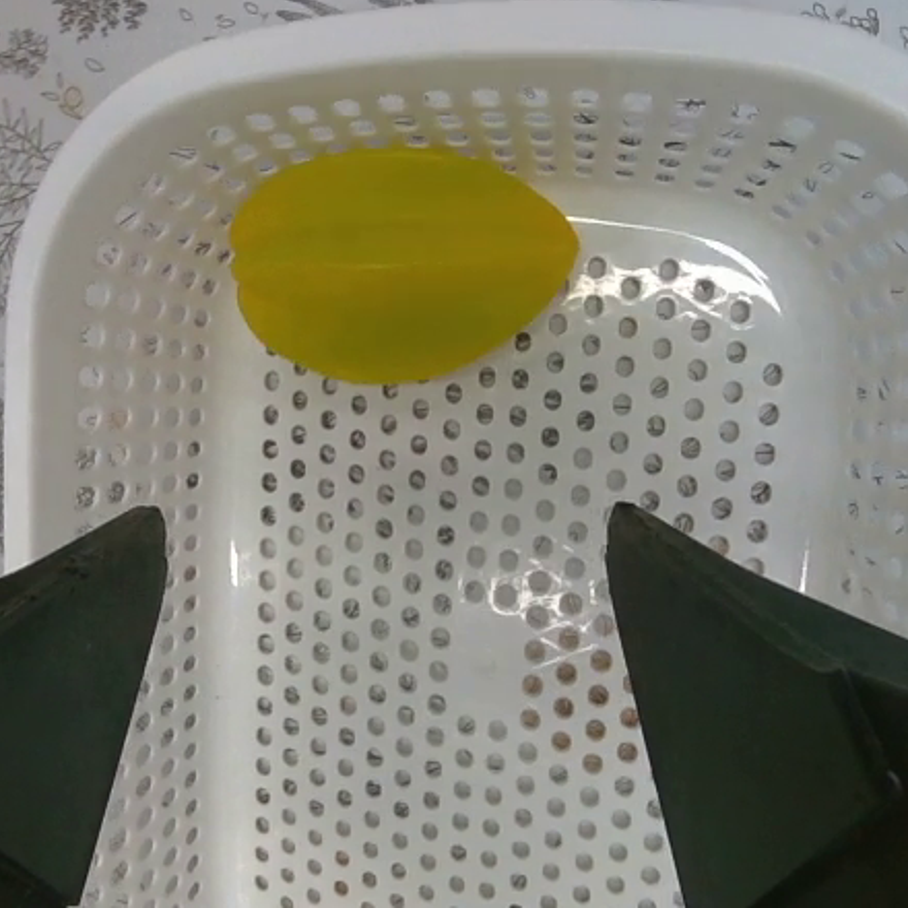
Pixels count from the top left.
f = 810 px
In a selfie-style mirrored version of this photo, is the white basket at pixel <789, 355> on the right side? No.
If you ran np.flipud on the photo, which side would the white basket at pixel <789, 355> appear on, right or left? Right.
